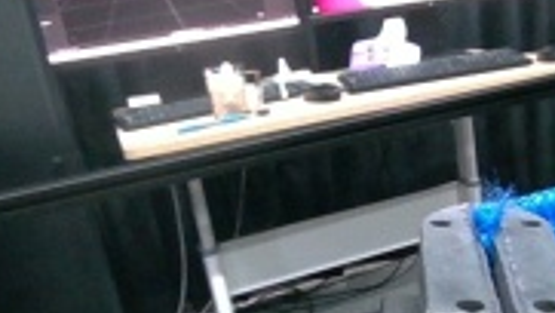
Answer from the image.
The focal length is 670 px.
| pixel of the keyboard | (430, 72) |
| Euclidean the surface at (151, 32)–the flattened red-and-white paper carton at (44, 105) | Not in the image. |
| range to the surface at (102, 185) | 1.04 m. |
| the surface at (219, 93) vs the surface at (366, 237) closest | The surface at (219, 93). |
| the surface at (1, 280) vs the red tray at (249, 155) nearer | No red tray visible. |
